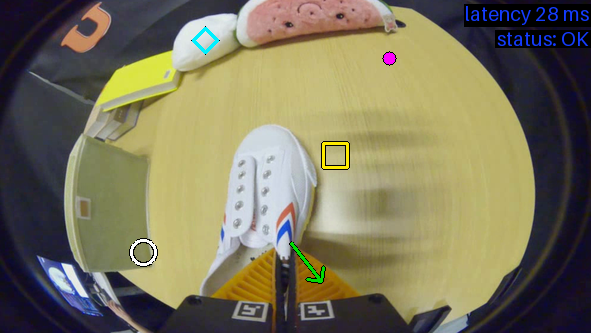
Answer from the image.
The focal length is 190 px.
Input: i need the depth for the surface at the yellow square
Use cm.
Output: 21.8
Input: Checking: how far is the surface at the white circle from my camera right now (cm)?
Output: 25.5
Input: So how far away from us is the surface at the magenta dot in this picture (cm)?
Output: 23.6
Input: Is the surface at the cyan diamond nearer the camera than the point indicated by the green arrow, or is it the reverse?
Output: point indicated by the green arrow
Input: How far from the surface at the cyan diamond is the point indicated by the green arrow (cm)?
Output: 45.3
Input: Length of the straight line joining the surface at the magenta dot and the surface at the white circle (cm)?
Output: 61.2
